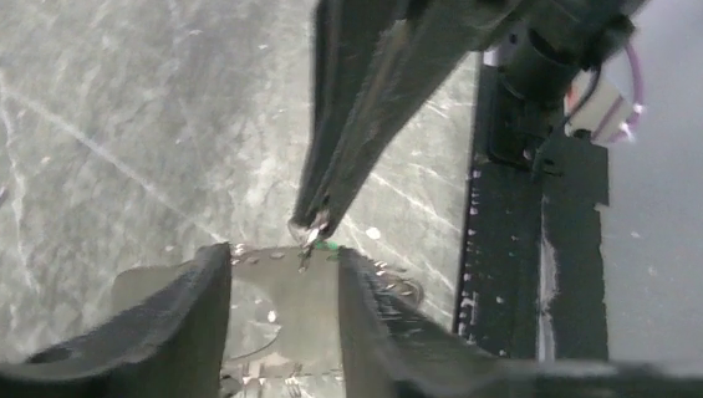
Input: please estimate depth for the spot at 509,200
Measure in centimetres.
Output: 47.7
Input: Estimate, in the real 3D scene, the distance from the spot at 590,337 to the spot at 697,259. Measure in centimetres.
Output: 13.6
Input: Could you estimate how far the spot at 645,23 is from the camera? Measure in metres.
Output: 0.629
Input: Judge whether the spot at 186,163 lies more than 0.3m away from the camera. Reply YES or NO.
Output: YES
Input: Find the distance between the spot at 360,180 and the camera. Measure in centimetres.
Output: 15.0
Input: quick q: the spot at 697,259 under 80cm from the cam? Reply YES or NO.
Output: YES
